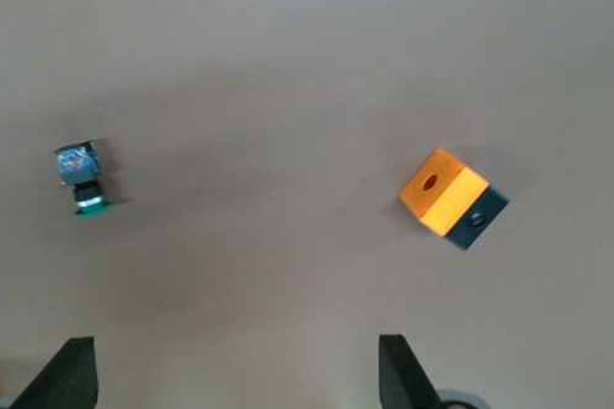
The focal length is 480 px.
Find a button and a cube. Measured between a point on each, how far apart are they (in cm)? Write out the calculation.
Button: pixel (82, 180), depth ≈ 51.2 cm
Cube: pixel (451, 197), depth ≈ 48.9 cm
Gap in the image plane ≈ 38.4 cm
Depth gap = 51.2 − 48.9 = 2.3 cm
Straight-line distance = √(gap in the image plane² + depth gap²) = √(38.4² + 2.3²) = 38.5 cm
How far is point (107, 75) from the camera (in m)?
0.507
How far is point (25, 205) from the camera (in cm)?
54.7
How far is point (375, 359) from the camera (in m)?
0.636
